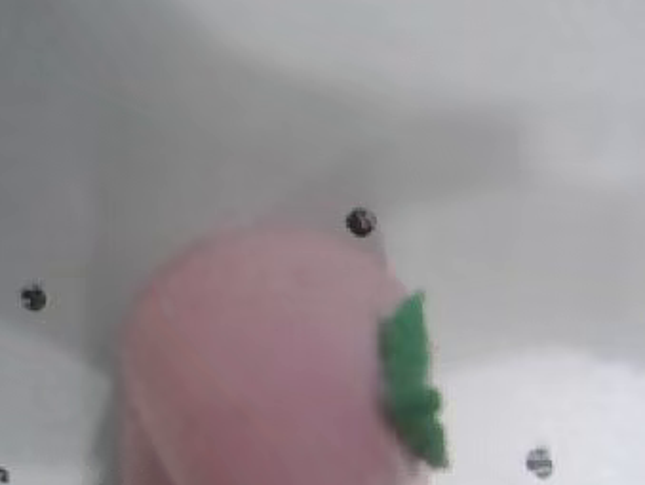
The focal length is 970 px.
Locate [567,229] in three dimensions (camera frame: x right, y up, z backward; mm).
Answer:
(33, 2, -132)

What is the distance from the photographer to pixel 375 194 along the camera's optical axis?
131mm

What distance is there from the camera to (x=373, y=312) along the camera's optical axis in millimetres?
129

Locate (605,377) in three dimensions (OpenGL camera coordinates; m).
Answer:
(0.039, -0.019, -0.137)

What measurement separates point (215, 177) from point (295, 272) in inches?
0.66

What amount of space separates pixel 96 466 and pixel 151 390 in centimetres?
2.0

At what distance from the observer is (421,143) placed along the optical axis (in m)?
0.129

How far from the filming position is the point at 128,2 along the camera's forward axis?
12.5 centimetres

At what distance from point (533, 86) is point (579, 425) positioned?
0.157ft

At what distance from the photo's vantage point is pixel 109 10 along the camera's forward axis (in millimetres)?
125

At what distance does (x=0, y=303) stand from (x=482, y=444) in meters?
0.070

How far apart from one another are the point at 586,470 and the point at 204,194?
67mm

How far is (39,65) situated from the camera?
12.6 cm

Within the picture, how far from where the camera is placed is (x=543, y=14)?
0.413 feet

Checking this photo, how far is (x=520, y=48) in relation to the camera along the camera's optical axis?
5.00 inches

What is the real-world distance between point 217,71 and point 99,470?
60mm

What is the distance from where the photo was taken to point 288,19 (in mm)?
126

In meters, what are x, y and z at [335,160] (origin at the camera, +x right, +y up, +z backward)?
(0.002, 0.011, -0.130)
